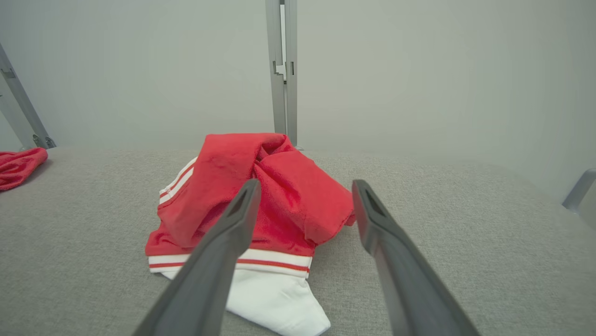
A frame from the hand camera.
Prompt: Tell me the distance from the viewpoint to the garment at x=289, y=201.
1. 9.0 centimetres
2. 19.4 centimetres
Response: 2

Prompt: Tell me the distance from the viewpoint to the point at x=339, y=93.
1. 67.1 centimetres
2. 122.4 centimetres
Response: 1

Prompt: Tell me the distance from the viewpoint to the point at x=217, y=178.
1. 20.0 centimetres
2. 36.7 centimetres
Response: 1

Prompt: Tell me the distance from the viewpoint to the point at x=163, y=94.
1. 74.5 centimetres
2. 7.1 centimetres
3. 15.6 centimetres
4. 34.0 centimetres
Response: 1

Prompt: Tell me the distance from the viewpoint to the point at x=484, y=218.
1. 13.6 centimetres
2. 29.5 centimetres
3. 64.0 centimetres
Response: 2

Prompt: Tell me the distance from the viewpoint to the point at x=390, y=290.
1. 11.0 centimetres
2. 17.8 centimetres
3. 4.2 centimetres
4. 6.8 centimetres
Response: 4

